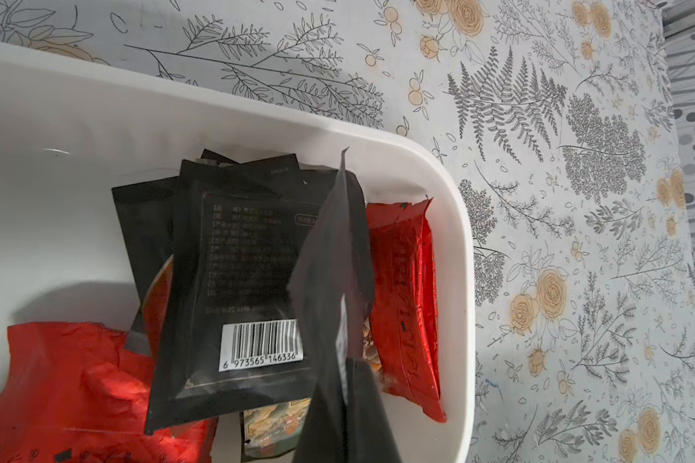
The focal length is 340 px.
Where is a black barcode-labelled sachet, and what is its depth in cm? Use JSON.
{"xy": [256, 344], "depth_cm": 13.2}
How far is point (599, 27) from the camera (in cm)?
38.1
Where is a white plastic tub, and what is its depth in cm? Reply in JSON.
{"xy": [0, 134], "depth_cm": 13.5}
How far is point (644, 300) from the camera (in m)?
0.353
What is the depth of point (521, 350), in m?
0.267
